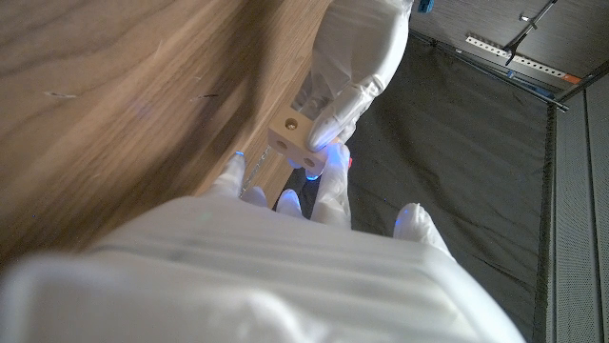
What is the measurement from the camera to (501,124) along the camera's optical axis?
2.617 feet

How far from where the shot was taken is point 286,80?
1.179 feet

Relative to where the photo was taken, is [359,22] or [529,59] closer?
[359,22]

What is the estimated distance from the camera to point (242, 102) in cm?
26.8

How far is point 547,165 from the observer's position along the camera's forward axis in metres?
0.76

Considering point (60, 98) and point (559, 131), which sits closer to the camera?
point (60, 98)

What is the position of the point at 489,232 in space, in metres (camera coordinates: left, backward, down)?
(-0.565, -0.664, 0.156)

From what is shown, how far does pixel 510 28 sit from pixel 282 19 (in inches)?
71.99

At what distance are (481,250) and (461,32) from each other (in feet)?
4.93

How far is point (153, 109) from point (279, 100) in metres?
0.23

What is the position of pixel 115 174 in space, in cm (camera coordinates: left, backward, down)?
(14.2, -15.8, -0.3)

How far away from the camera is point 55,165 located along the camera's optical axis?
0.12 meters

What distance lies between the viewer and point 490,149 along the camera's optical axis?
762 millimetres

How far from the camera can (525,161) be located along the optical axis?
2.480 feet

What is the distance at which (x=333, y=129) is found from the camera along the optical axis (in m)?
0.16

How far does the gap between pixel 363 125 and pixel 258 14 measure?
58.6 cm

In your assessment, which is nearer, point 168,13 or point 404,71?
point 168,13
